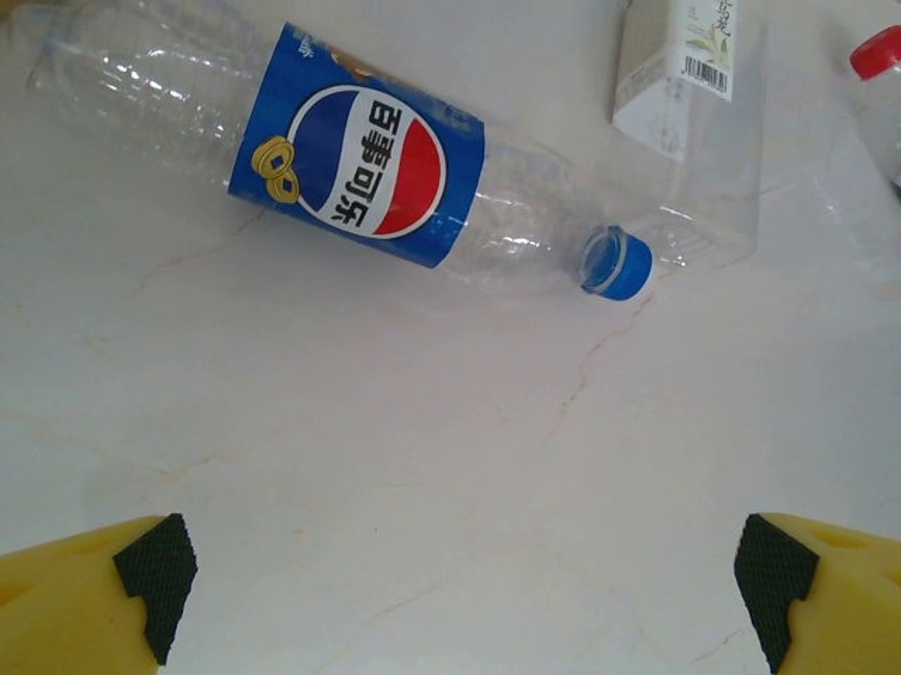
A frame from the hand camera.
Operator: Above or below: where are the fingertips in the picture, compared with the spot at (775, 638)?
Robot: above
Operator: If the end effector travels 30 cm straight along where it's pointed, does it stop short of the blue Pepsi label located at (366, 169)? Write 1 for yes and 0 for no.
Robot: 0
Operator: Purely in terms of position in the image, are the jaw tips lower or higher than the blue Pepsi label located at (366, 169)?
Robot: lower
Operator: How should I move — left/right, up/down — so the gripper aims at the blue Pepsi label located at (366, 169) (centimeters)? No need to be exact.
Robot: left 3 cm / up 4 cm
